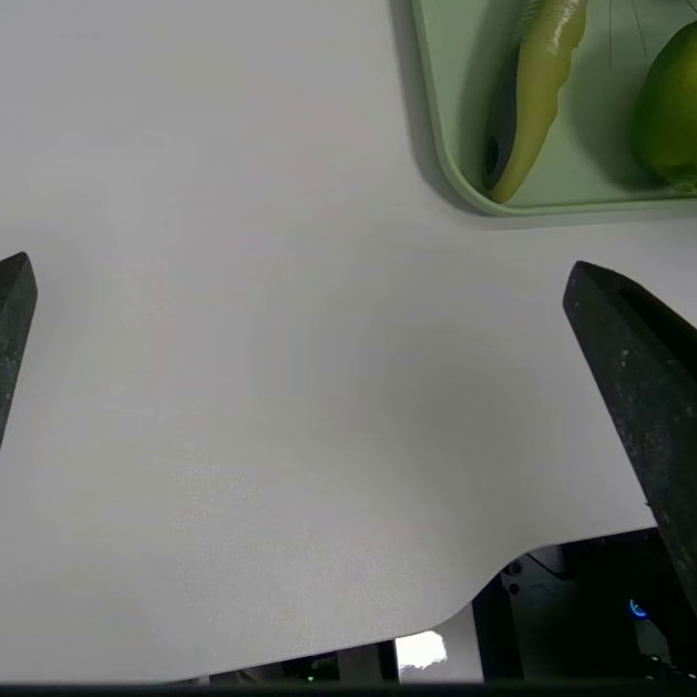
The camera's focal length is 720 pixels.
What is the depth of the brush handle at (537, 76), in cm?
30.7
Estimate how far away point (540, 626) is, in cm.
41.7
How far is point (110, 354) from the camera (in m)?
0.28
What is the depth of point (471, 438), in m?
0.30
